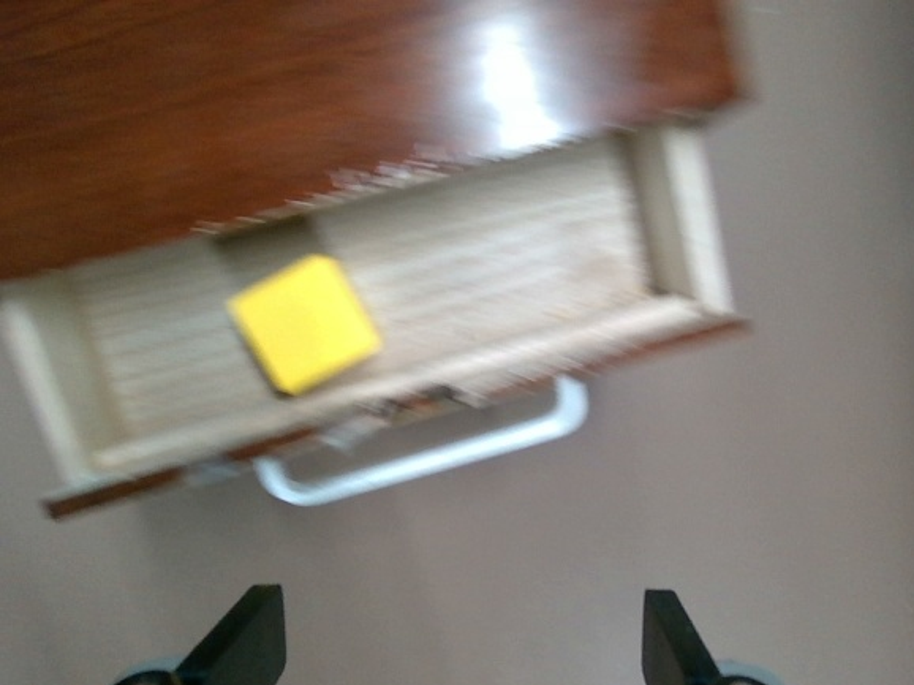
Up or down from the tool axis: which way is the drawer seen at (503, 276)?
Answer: up
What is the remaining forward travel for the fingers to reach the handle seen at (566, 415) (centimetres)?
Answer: about 16.8 centimetres
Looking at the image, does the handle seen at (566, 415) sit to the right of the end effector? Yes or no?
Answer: yes
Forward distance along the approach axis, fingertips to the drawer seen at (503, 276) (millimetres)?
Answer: about 189 millimetres
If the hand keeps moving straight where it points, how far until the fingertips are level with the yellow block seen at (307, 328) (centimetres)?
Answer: about 12.9 centimetres
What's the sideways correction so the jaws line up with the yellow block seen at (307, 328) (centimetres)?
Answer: 8.2 centimetres left
